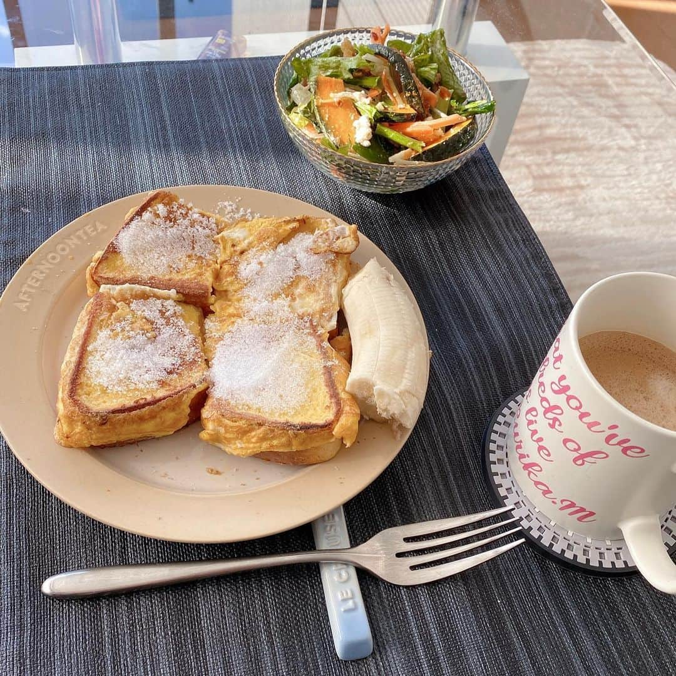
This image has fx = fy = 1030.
measured depth of the fork at (362, 557) - 422 millimetres
the french toast slice at (131, 368) observed depth - 437 millimetres
depth at the french toast at (275, 387) - 438 millimetres
Distance (the fork at (362, 557), the french toast slice at (131, 368)) - 126 millimetres
